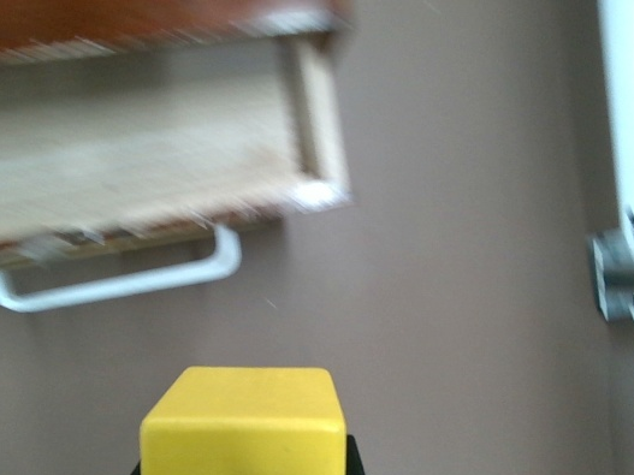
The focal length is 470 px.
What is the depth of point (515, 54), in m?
0.504
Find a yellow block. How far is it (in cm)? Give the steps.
Pixel: (242, 450)
Endpoints: (141, 471), (344, 471)
Size in pixels = 344 - 141 = 203 px
Physical size ≈ 5.1 cm
Depth = focal length × physical size / size in pixels = 470 × 5.1 / 203 = 11.8 cm
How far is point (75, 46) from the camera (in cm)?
25.4
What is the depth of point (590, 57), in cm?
51.4
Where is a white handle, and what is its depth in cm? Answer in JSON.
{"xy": [223, 263], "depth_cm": 33.9}
